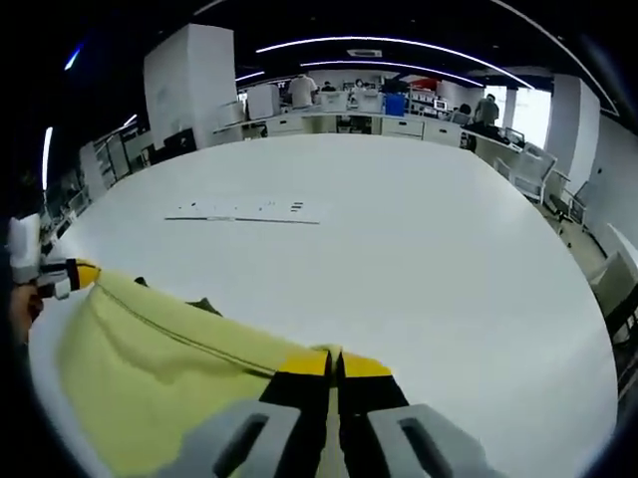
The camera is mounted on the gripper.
[request] I'd like to know the distance between the strip located at (244, 214) and the blue bin located at (395, 104).
(A) 2.12 meters (B) 0.47 meters (C) 1.00 meters
[reply] (A)
[request] The surface at (339, 197) vs the blue bin located at (395, 104): is the first one nearer the camera?
(A) Yes (B) No
[reply] (A)
[request] Looking at this photo, what's the depth of the strip located at (244, 214)?
(A) 0.27 meters (B) 0.03 meters (C) 0.07 meters (D) 0.13 meters
[reply] (A)
[request] What's the distance from my viewpoint to the surface at (388, 361)?
(A) 0.12 meters (B) 0.07 meters
[reply] (A)
[request] Depth to the surface at (332, 329), please.
(A) 0.24 meters (B) 0.14 meters (C) 0.09 meters
[reply] (B)
[request] I'd like the distance from the camera to the surface at (334, 305).
(A) 0.09 meters (B) 0.16 meters (C) 0.05 meters (D) 0.03 meters
[reply] (B)
[request] What distance separates the surface at (388, 361) from the surface at (332, 329)?
(A) 0.05 meters (B) 0.02 meters (C) 0.01 meters
[reply] (A)
